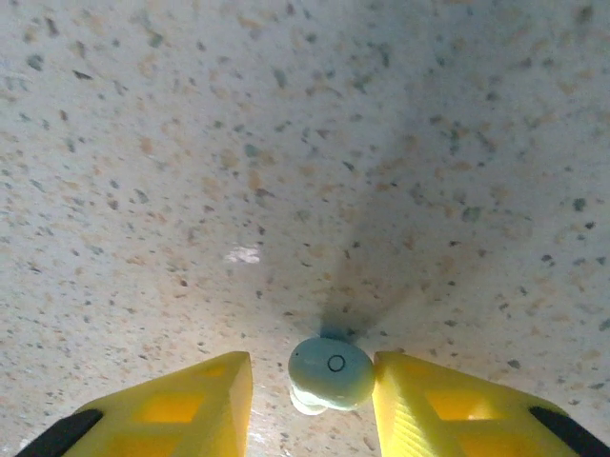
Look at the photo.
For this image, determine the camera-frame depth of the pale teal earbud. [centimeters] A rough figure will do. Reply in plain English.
The estimated depth of the pale teal earbud from the camera is 9 cm.
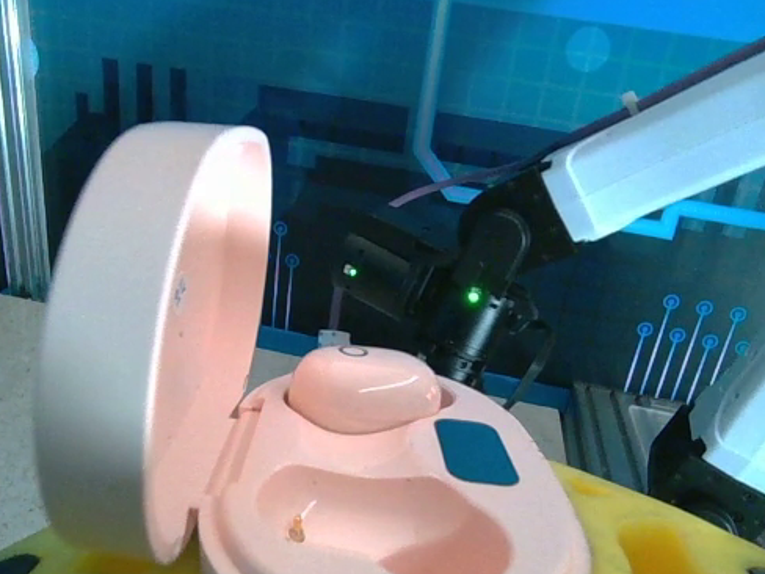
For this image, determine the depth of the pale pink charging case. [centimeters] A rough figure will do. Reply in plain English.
The estimated depth of the pale pink charging case from the camera is 6 cm.
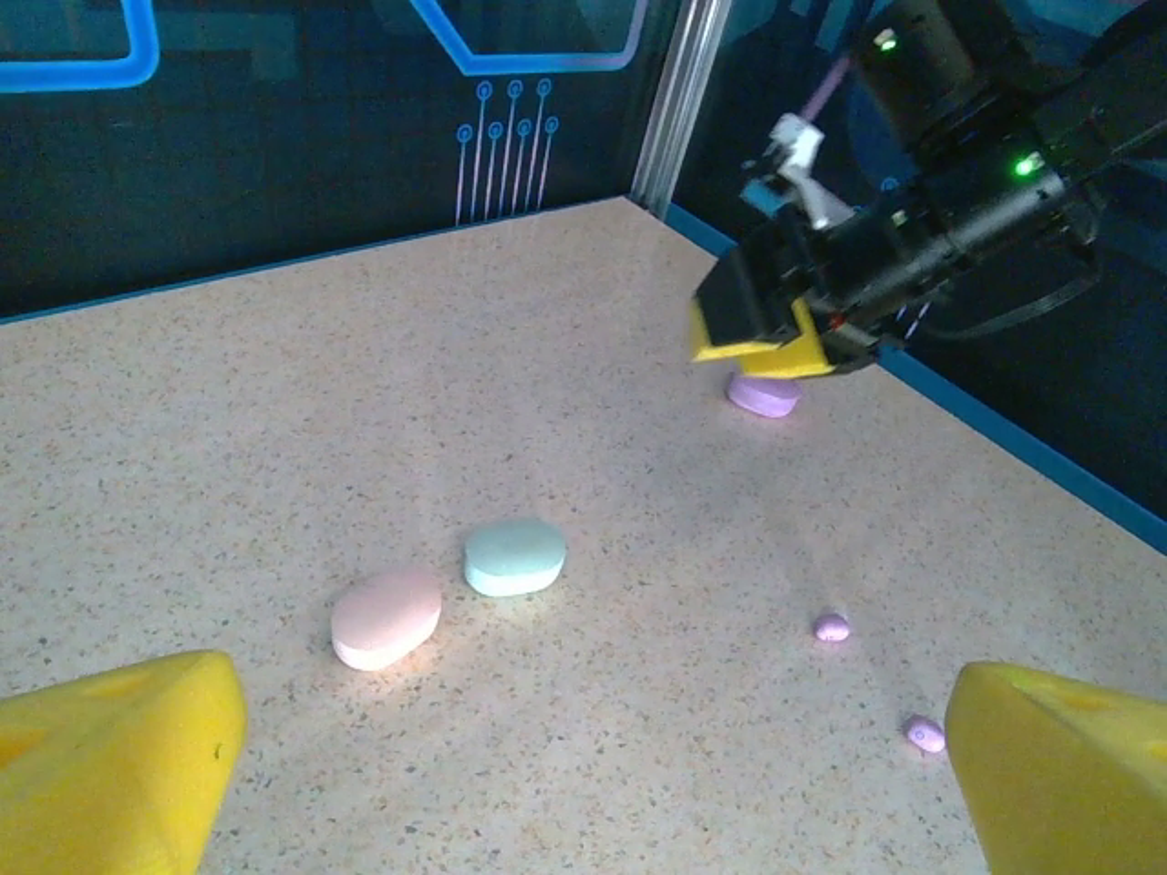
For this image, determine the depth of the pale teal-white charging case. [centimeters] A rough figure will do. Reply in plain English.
The estimated depth of the pale teal-white charging case from the camera is 40 cm.
